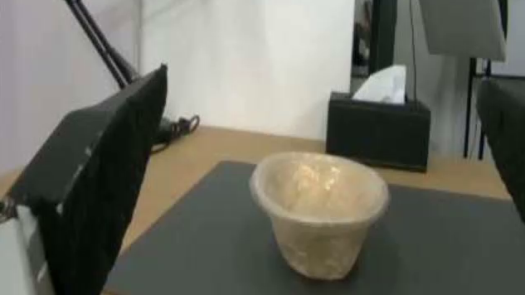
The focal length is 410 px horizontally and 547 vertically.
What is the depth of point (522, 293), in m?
0.419
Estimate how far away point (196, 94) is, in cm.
102.0
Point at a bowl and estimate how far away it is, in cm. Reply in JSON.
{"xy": [322, 201], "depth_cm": 51.1}
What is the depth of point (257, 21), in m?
0.980
